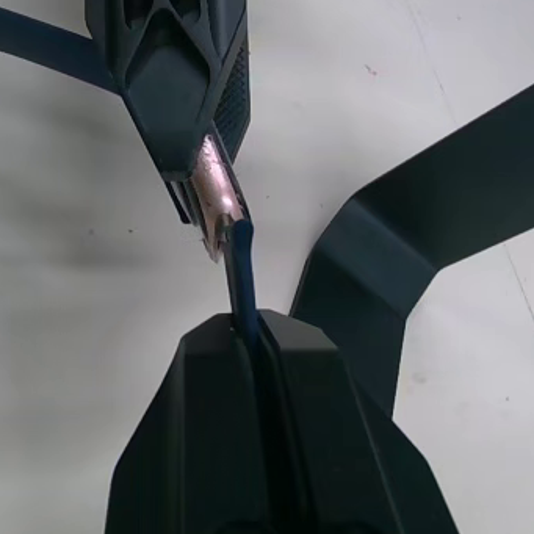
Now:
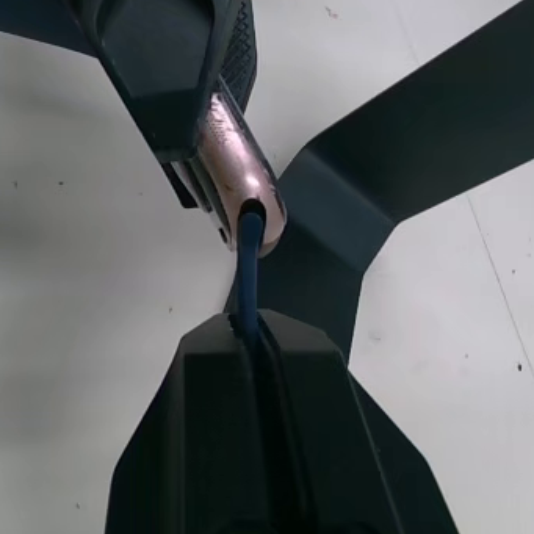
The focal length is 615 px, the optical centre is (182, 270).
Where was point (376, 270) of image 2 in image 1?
[419, 314]
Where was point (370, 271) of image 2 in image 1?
[413, 315]
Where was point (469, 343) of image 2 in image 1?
[508, 386]
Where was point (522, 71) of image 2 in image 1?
out of view
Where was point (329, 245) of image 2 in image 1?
[374, 289]
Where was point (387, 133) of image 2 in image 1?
[430, 187]
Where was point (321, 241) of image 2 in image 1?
[367, 286]
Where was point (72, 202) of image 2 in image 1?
[143, 248]
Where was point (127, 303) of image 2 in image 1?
hidden
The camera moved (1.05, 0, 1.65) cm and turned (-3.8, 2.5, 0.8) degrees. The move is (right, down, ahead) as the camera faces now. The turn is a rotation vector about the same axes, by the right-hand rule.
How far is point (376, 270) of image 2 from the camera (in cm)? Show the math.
In image 1: (419, 314)
Lens distortion: small
Without the rotation = (419, 314) rotated by (3.8, -2.5, -0.8) degrees = (388, 270)
Parallax in x = 388 - 376 = 12 px
Pixels from centre = 388 - 182 = 206 px
Depth = (focal length * move right - pixels from centre * move ahead) / parallax = (615 * 1.05 - 206 * 1.65) / 12 = (645.75 - 339.9) / 12 = 305.85 / 12 = 25.5 cm
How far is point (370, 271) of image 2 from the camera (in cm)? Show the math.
In image 1: (413, 315)
Lens distortion: small
Without the rotation = (413, 315) rotated by (3.8, -2.5, -0.8) degrees = (383, 271)
Parallax in x = 383 - 370 = 13 px
Pixels from centre = 383 - 182 = 201 px
Depth = (focal length * move right - pixels from centre * move ahead) / parallax = (615 * 1.05 - 201 * 1.65) / 13 = (645.75 - 331.65) / 13 = 314.1 / 13 = 24.2 cm
